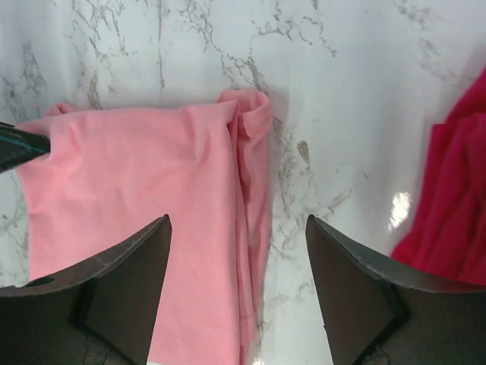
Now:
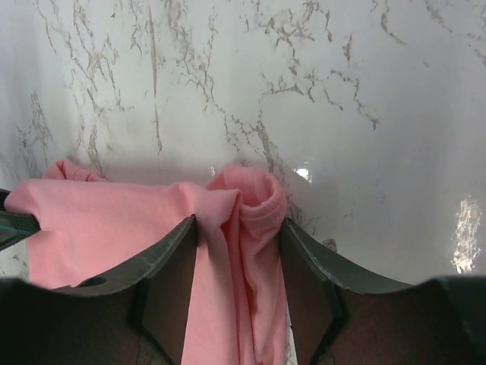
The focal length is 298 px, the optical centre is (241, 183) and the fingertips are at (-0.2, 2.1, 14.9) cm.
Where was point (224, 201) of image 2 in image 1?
[227, 107]
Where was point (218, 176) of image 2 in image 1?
[218, 97]
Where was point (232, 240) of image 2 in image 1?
[233, 139]
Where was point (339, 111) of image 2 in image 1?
[309, 46]
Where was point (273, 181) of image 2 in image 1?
[264, 95]
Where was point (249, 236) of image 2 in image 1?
[245, 137]
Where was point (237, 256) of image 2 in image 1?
[235, 154]
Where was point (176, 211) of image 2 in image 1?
[184, 127]
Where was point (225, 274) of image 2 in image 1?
[227, 167]
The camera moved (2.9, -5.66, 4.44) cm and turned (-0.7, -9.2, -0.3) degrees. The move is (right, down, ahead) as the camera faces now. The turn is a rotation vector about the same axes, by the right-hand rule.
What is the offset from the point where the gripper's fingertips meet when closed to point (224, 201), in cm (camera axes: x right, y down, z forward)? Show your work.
In image 1: (227, 107)
Lens distortion: small
Without the rotation = (227, 107) rotated by (0.7, 9.2, 0.3) degrees = (275, 103)
Shift in y = 103 − 201 = -98 px
Pixels from centre = 103 − 183 = -80 px
Depth = (focal length × move down − pixels from centre × move ahead) ÷ shift = (298 × (-5.66) − (-80) × 4.44) ÷ (-98) = (-1686.68 − (-355.2)) ÷ (-98) = -1331.48 ÷ (-98) = 13.6 cm
Right of the camera = (x − centre x) × depth ÷ focal length = (224 − 241) × 13.6 ÷ 298 = -0.8 cm
Down from the camera = (y − centre y) × depth ÷ focal length = (201 − 183) × 13.6 ÷ 298 = 0.8 cm
From the fingertips = (right, down, depth) − fingertips = (-0.8, 0.8, 13.6) − (-0.2, 2.1, 14.9) = (-0.6, -1.3, -1.3) cm
Between the fingers? maybe
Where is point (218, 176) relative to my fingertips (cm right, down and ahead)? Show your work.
In image 1: (218, 97)
Lens distortion: small
Without the rotation = (218, 97) rotated by (0.7, 9.2, 0.3) degrees = (266, 93)
Shift in y = 93 − 176 = -83 px
Pixels from centre = 93 − 183 = -90 px
Depth = (focal length × move down − pixels from centre × move ahead) ÷ shift = (298 × (-5.66) − (-90) × 4.44) ÷ (-83) = (-1686.68 − (-399.6)) ÷ (-83) = -1287.08 ÷ (-83) = 15.5 cm
Right of the camera = (x − centre x) × depth ÷ focal length = (218 − 241) × 15.5 ÷ 298 = -1.2 cm
Down from the camera = (y − centre y) × depth ÷ focal length = (176 − 183) × 15.5 ÷ 298 = -0.4 cm
From the fingertips = (right, down, depth) − fingertips = (-1.2, -0.4, 15.5) − (-0.2, 2.1, 14.9) = (-1.0, -2.5, 0.6) cm
Between the fingers? no
